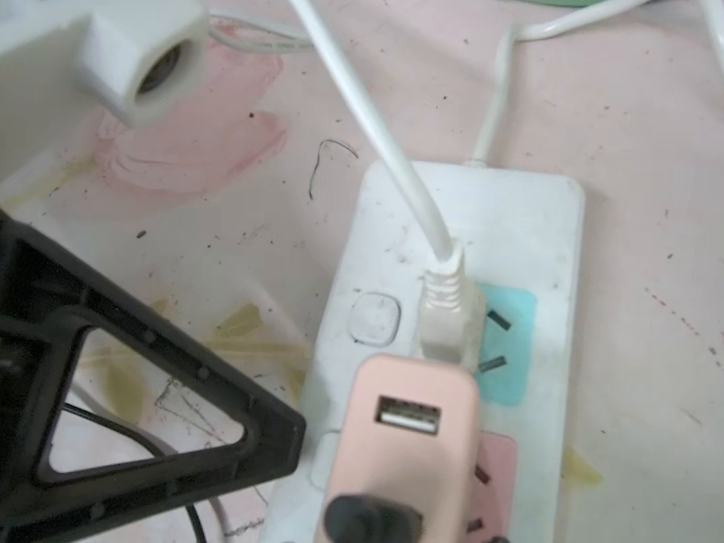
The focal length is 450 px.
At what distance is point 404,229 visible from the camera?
157 millimetres

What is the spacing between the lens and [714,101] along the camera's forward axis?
0.187 meters

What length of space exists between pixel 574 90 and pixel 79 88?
0.189 meters

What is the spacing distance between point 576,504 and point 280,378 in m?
0.110

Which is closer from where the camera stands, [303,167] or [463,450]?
[463,450]

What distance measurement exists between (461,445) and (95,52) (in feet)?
0.385

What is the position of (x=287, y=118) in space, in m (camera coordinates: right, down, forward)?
(-0.036, -0.069, 0.232)

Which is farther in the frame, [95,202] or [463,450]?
[95,202]

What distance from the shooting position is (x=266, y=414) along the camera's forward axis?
125 mm

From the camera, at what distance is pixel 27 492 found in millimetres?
91

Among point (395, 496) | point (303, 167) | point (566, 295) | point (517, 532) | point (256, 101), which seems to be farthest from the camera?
point (256, 101)

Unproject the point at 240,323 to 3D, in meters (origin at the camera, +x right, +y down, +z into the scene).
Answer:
(-0.049, 0.021, 0.187)

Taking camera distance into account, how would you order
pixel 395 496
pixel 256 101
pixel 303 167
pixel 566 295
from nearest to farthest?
pixel 395 496 → pixel 566 295 → pixel 303 167 → pixel 256 101

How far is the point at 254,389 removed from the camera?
0.123m

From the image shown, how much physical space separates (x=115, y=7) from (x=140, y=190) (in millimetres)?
129

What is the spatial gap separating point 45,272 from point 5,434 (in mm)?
32

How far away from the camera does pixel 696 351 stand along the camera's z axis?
0.483 feet

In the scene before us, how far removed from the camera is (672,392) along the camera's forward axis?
0.470ft

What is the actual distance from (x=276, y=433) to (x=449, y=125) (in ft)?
0.486

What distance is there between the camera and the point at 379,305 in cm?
14.7

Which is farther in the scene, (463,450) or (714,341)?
(714,341)

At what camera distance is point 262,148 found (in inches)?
8.94

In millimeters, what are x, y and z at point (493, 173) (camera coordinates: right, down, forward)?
(47, -32, 160)
